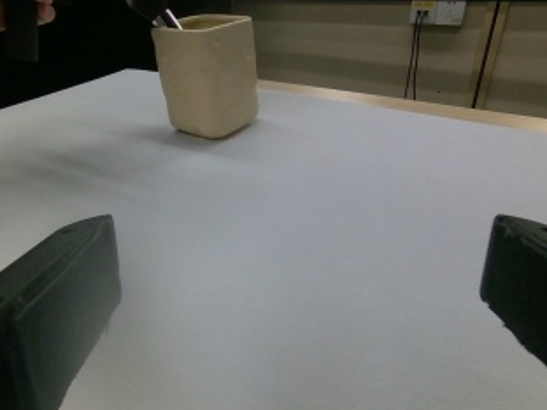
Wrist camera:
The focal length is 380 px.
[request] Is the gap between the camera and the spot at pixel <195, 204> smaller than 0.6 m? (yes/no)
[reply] yes
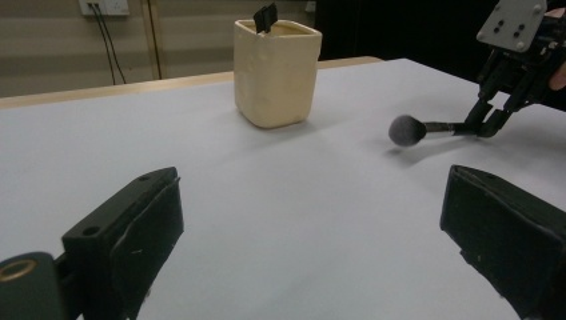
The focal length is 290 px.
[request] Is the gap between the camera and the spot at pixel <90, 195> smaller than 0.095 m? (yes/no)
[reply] no
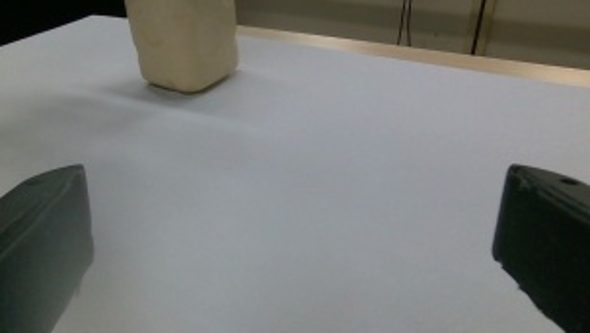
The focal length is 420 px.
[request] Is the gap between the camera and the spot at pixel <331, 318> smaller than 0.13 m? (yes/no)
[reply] no
